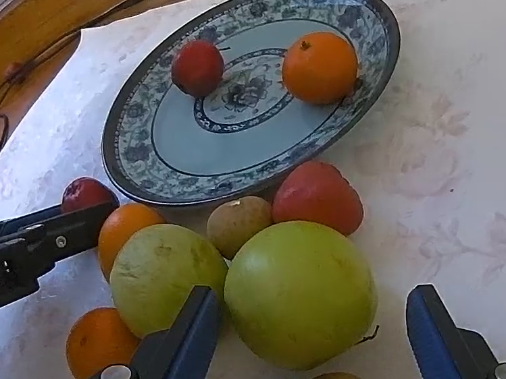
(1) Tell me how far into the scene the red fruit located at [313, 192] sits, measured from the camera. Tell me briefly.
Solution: Close to 143 mm.
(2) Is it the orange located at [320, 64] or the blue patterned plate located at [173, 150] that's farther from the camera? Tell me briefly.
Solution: The blue patterned plate, I'd say.
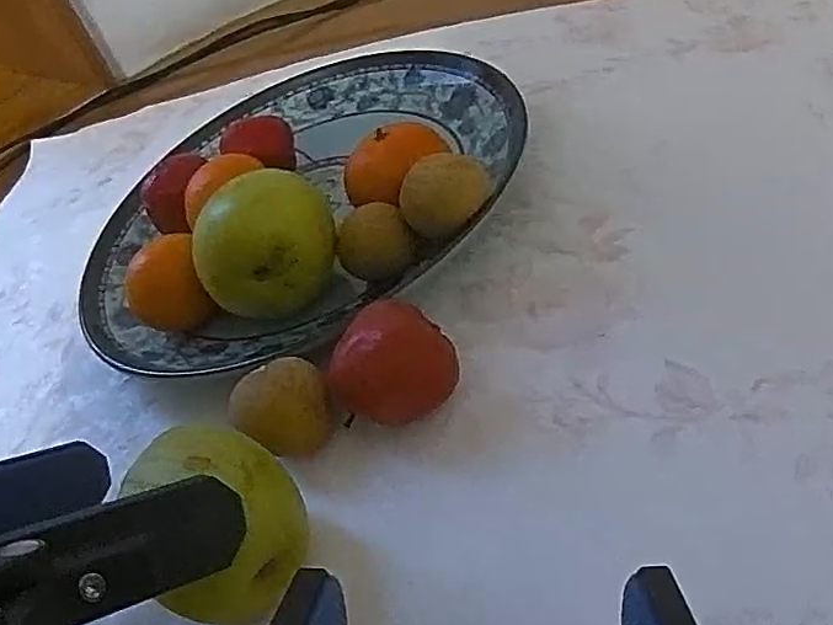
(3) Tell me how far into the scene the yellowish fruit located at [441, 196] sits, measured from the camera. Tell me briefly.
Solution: Close to 205 mm.
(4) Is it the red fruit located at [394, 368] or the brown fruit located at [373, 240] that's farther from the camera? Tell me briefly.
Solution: The brown fruit, I'd say.
